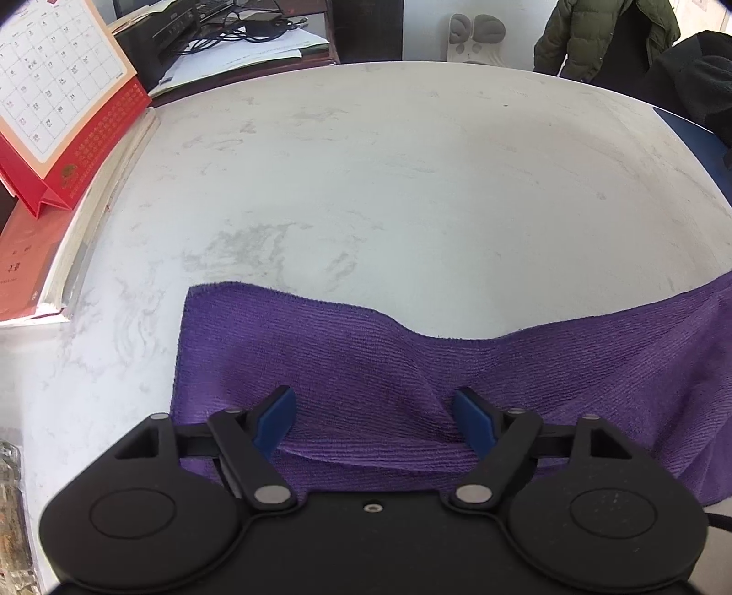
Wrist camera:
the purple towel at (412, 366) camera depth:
154 mm.
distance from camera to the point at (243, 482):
63 mm.
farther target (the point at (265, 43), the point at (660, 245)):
The point at (265, 43).
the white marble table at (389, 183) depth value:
221 mm.
